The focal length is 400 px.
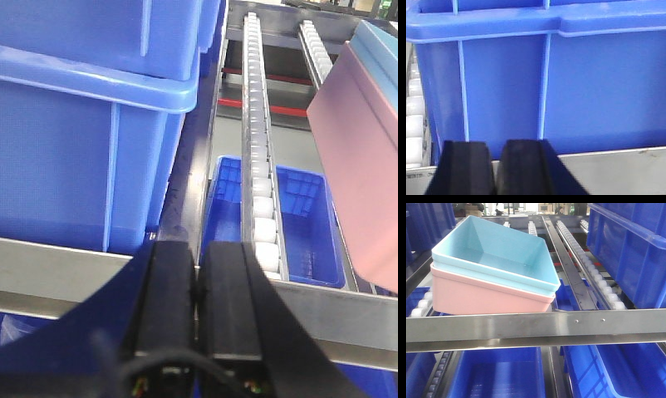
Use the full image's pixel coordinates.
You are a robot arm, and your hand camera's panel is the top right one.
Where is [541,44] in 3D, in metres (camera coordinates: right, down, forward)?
(0.005, -0.043, 0.319)

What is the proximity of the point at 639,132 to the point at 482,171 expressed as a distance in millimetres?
322

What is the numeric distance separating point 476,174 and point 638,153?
0.914 feet

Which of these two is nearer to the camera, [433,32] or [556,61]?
[433,32]

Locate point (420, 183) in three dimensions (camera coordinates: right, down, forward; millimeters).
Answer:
(-102, 76, 354)

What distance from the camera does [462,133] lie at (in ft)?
1.199

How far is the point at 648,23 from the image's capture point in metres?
0.306

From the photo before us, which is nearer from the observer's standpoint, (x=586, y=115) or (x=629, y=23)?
(x=629, y=23)

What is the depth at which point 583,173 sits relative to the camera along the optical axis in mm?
361

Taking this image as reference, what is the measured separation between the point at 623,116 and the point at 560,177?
0.971 feet

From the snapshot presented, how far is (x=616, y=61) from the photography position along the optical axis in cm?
34.2

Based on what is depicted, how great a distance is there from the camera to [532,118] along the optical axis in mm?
373

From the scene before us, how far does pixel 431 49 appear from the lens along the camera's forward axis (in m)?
0.303

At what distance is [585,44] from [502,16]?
0.075m

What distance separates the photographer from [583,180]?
0.377 m

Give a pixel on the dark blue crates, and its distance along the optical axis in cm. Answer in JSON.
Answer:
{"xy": [578, 40], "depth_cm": 32.2}

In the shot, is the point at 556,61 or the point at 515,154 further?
the point at 556,61

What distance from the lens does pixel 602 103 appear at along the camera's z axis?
1.212 feet
